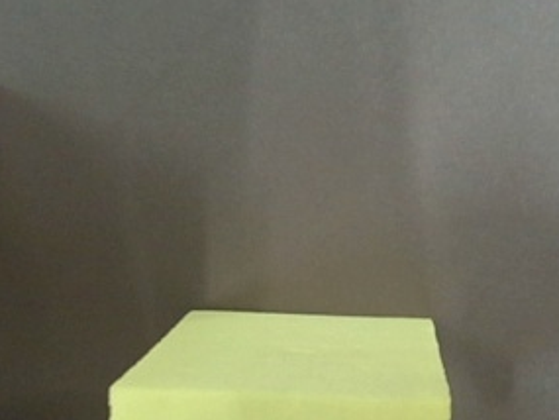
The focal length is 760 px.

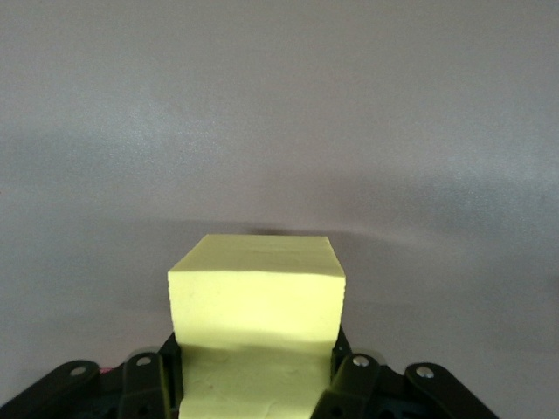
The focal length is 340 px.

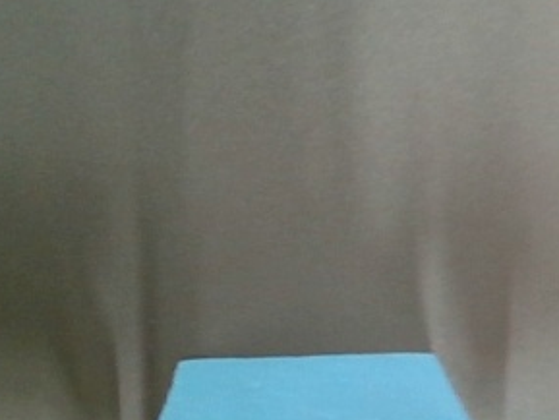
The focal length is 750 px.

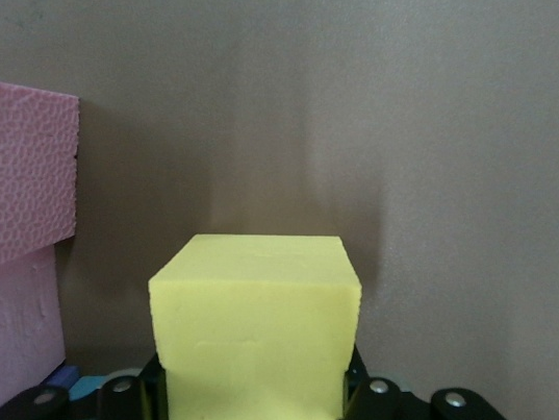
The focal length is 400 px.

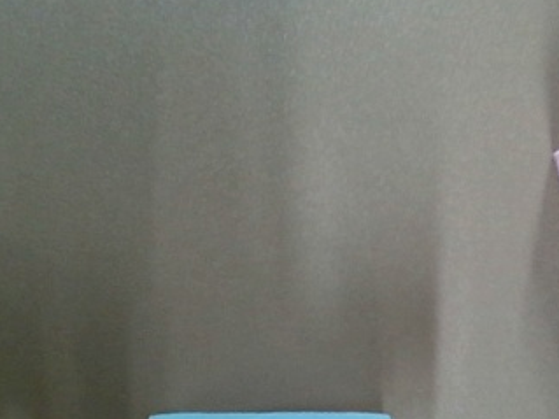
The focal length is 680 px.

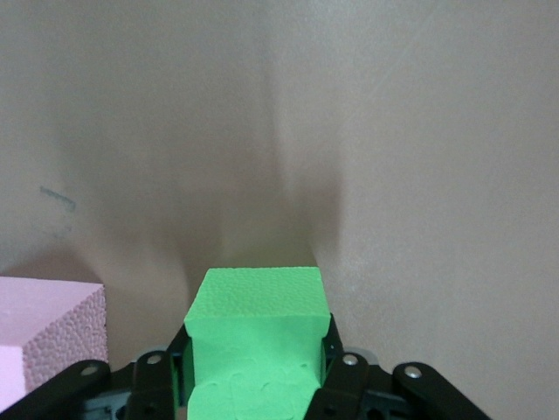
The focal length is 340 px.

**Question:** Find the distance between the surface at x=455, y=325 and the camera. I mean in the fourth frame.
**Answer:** Approx. 7.0 inches

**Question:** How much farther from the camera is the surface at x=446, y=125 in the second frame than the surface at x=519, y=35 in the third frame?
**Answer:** 1.7 inches

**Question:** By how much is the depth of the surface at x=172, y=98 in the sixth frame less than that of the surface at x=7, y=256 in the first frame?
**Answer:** 1.6 inches

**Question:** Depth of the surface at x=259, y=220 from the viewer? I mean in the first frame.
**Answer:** Approx. 7.7 inches

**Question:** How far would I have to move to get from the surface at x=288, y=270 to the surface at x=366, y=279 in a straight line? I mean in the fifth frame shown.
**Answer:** Approx. 0.8 inches

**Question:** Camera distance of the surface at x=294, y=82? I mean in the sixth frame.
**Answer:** Approx. 6.5 inches

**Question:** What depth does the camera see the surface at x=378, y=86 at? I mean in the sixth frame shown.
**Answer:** Approx. 6.6 inches

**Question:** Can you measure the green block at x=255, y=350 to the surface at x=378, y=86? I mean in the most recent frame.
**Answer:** Approx. 5.3 inches

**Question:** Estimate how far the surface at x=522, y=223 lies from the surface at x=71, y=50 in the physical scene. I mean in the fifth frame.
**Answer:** Approx. 4.5 inches

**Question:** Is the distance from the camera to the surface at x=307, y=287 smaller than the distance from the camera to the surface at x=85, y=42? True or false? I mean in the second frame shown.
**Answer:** True

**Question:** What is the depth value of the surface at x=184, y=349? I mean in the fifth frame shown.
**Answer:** Approx. 6.4 inches

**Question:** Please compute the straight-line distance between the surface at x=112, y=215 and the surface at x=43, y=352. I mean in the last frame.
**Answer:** Approx. 2.8 inches

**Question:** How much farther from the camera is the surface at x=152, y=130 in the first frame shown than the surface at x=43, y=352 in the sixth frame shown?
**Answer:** 2.1 inches

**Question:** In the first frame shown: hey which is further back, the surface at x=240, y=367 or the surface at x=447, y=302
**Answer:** The surface at x=447, y=302

